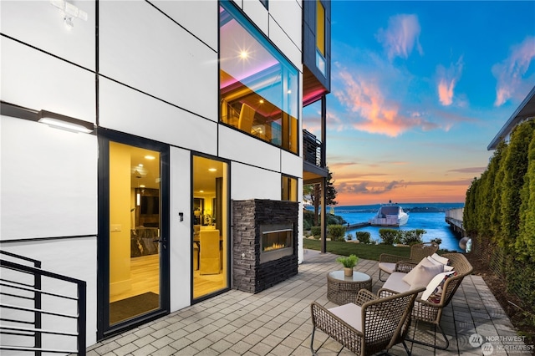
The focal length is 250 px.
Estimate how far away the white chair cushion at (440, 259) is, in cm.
423.8
